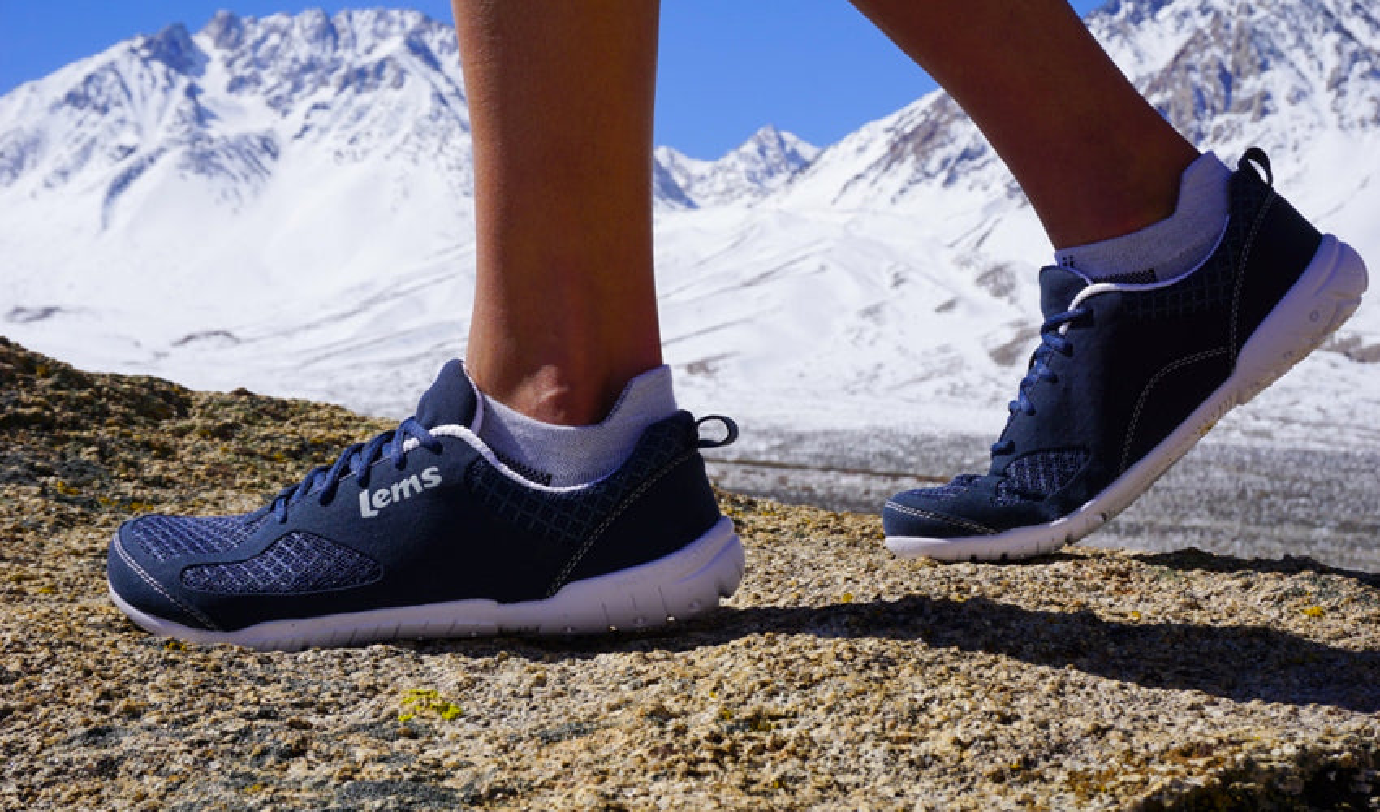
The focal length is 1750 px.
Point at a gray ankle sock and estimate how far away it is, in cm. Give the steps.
Location: (577, 440)
Edge pixels: (497, 455), (674, 408)
Apparent span = sqrt((674 - 497)^2 + (455 - 408)^2) = 183 px
Real span: about 8.0 cm
Distance from the camera = focal length * real span / apparent span = 1750 * 8.0 / 183 = 76.5 cm
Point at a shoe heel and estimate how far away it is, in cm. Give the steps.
Location: (648, 588)
Edge pixels: (505, 630), (742, 559)
Apparent span = sqrt((742 - 505)^2 + (630 - 559)^2) = 247 px
Real span: about 10.9 cm
Distance from the camera = focal length * real span / apparent span = 1750 * 10.9 / 247 = 77.2 cm
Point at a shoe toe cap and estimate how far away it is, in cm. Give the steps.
Location: (148, 587)
Edge pixels: (111, 539), (181, 629)
Apparent span = sqrt((181 - 111)^2 + (629 - 539)^2) = 114 px
Real span: about 5.0 cm
Distance from the camera = focal length * real span / apparent span = 1750 * 5.0 / 114 = 76.8 cm
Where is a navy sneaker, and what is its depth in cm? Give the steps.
Location: (439, 546)
Edge pixels: (107, 575), (731, 522)
Apparent span = sqrt((731 - 107)^2 + (575 - 522)^2) = 626 px
Real span: about 27.5 cm
Distance from the camera = focal length * real span / apparent span = 1750 * 27.5 / 626 = 76.9 cm
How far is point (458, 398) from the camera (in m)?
0.765
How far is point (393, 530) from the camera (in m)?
0.768
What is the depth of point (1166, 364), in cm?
84.8
